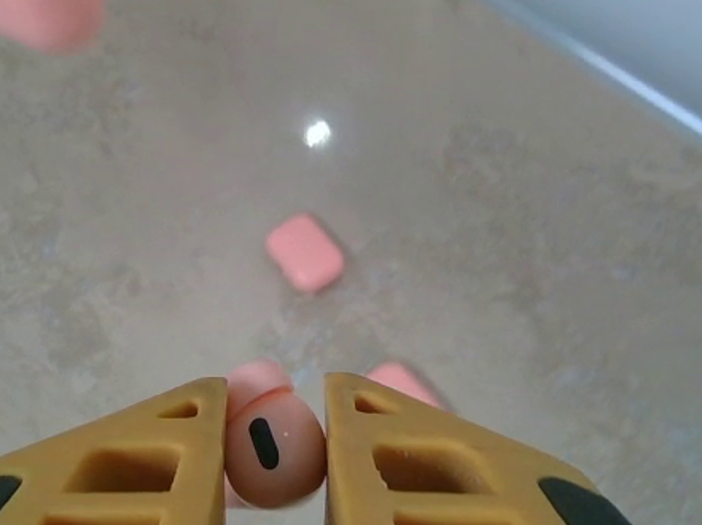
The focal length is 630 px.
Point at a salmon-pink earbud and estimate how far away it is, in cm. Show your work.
Position in the image: (276, 462)
Edges: (275, 363), (275, 506)
Span in pixels = 506 − 363 = 143 px
Actual span ≈ 2.0 cm
Distance from the camera = focal length × actual span ÷ span in pixels = 630 × 2.0 ÷ 143 = 8.8 cm
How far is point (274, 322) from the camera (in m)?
0.456
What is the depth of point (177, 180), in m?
0.533
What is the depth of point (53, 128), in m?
0.571
